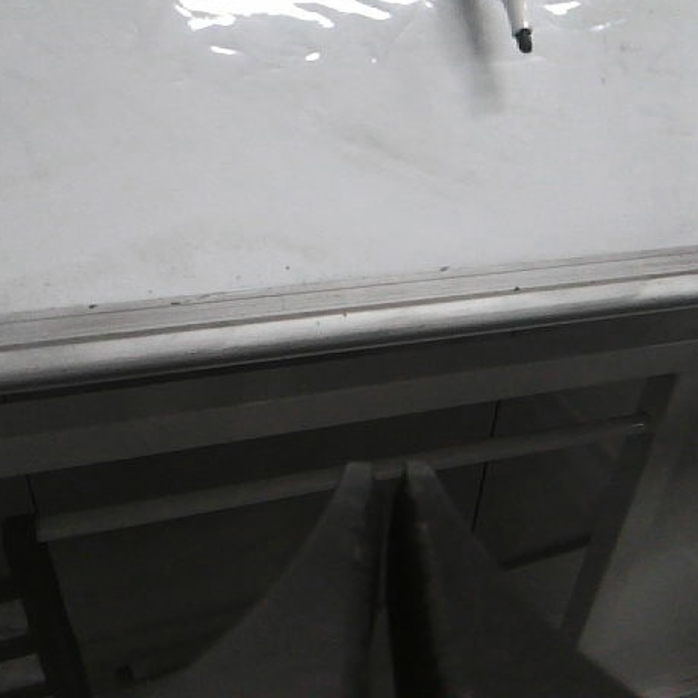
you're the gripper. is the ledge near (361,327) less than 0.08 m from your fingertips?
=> no
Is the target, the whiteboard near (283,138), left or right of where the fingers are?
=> left
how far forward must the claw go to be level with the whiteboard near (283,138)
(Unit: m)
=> 0.135
